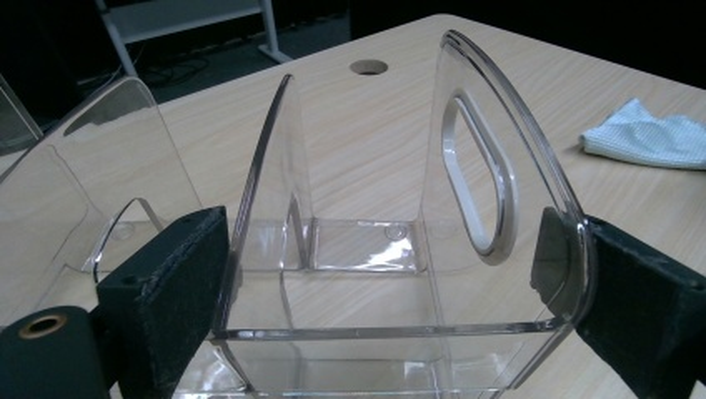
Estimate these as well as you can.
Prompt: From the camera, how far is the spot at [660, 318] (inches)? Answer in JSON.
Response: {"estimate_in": 2.6}

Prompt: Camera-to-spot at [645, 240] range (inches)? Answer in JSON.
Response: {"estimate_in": 10.2}

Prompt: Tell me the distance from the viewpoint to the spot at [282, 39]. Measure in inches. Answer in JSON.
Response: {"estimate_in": 91.6}

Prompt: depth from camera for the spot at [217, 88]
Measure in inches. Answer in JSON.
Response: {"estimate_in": 17.1}

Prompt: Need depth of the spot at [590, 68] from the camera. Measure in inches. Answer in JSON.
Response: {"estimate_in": 18.1}

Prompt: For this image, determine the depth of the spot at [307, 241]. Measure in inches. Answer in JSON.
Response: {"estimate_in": 9.9}

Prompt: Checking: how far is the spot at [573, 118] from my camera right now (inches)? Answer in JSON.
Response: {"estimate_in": 14.8}

